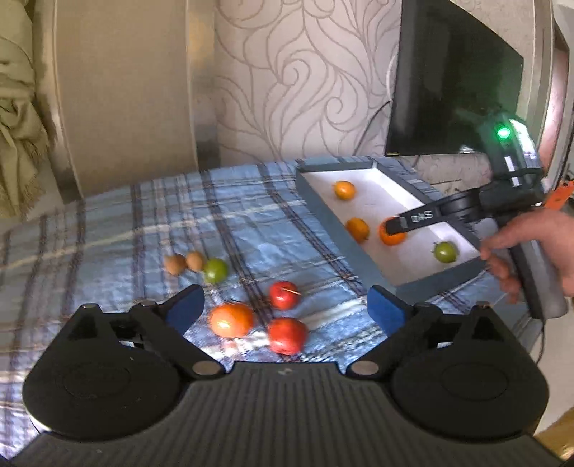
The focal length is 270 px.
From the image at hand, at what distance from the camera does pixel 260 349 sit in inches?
8.79

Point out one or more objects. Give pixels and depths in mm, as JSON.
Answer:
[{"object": "checked cloth", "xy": [142, 222], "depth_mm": 368}]

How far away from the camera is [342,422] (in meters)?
0.043

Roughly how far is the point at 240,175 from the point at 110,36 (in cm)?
39.5

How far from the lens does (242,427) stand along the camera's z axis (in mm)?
42

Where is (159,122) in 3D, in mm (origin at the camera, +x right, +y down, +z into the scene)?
(-257, -209, 471)

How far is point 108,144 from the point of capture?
1.463 feet

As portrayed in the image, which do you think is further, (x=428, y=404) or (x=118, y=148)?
(x=118, y=148)

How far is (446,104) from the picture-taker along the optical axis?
0.682 metres

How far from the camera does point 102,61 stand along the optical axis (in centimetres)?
35.0

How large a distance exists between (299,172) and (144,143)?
1.078ft

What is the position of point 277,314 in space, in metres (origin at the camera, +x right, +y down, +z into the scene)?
(-0.009, 0.088, 0.258)

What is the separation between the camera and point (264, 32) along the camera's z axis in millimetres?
485

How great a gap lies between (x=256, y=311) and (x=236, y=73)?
50.3 cm

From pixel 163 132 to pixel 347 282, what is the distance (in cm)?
45.2

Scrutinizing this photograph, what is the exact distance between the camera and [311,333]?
0.789 ft

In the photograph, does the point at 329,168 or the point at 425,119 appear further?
the point at 425,119

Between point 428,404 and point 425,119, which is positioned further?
point 425,119
